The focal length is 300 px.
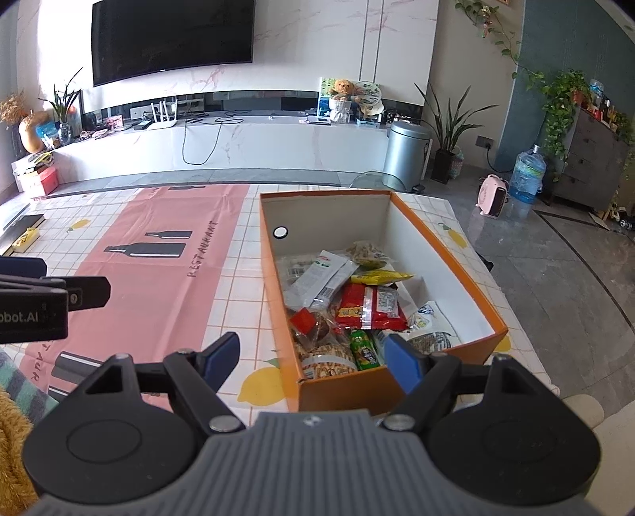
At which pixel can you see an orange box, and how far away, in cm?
[449,254], 34.3 cm

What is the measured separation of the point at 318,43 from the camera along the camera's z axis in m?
1.535

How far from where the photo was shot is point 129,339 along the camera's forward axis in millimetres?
340

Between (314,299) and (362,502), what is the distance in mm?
341

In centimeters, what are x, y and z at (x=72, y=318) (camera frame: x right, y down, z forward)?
(-37.6, 7.9, 34.7)

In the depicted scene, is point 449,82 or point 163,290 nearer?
point 163,290

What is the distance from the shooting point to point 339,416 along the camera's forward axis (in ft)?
0.190

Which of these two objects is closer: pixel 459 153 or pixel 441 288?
pixel 441 288

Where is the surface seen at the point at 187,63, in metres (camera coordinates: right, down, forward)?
(-0.820, -1.325, 1.465)

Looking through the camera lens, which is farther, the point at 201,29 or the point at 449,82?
the point at 449,82

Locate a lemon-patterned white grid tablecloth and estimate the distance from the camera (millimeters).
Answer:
(245,285), 442 millimeters

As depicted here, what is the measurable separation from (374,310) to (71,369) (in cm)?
41.2

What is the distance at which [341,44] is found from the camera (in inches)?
60.87

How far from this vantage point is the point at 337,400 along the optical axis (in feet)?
0.755

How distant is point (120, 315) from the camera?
0.367 metres

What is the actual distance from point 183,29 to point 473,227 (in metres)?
2.180

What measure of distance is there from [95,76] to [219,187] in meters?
1.903

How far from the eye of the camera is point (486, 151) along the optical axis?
2.070 meters

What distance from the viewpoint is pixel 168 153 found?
1.699m
